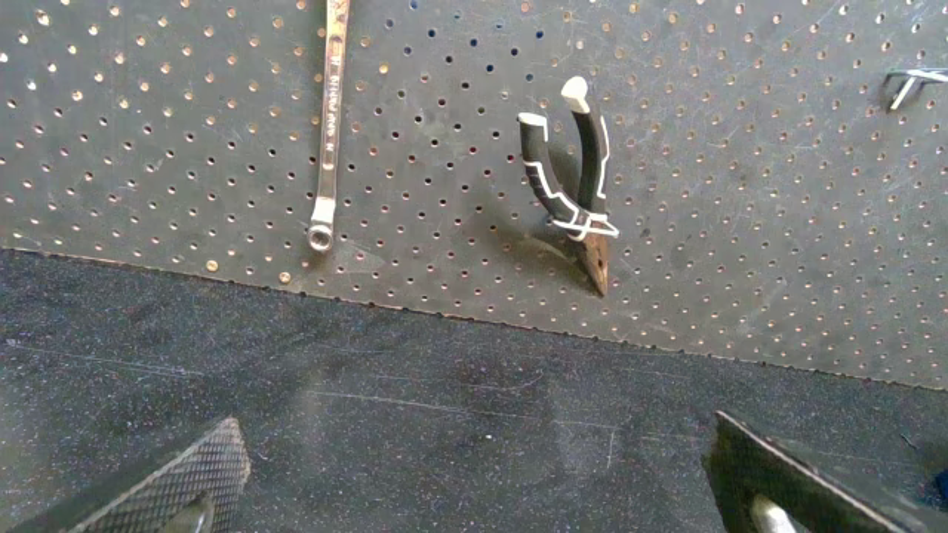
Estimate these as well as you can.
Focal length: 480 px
How far forward, along the gripper's axis, is the pliers @ (581, 215) from the tips of the jaws (centimeters)? Answer in a sentence.
=> In the gripper's forward direction, the gap from the tips to the pliers @ (581, 215) measures 22.5 centimetres.
Find the left/right offset of the chrome wrench @ (320, 219) relative to the tips of the gripper. Give it in centimeters. Answer in a sentence.
=> The lateral offset of the chrome wrench @ (320, 219) from the gripper fingertips is 11.0 centimetres left.
Could you work out how far sideways the hand must move to line up with the pegboard @ (778, 190) (centimeters)? Answer in a sentence.
=> Laterally, the pegboard @ (778, 190) lies away from the gripper tips by 20.8 centimetres right.
Left or right: which way must the jaws travel to line up with the pliers @ (581, 215)? Answer in a sentence.
=> Aligning the TCP with the pliers @ (581, 215) requires a shift to the right.
Give the along-axis distance from the fingertip plane to the pegboard @ (778, 190). Give it in centimeters. Answer in a sentence.
=> The approach-axis offset between the TCP and the pegboard @ (778, 190) is 27.3 centimetres.
